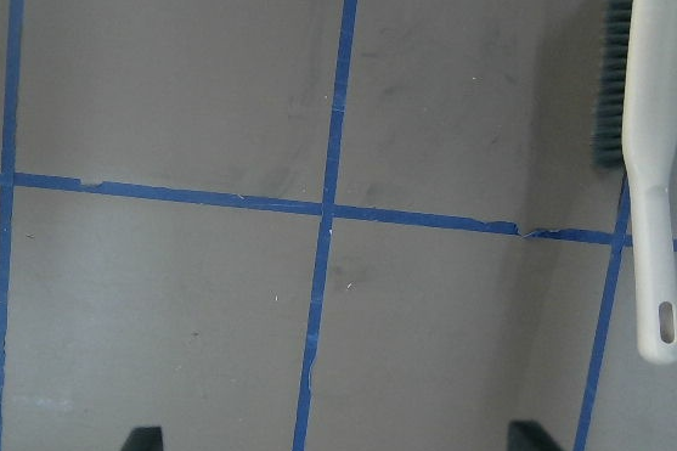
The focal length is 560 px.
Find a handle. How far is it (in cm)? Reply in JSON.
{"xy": [650, 214], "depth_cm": 38.8}
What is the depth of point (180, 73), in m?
0.419
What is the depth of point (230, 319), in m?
0.448
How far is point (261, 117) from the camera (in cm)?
42.7
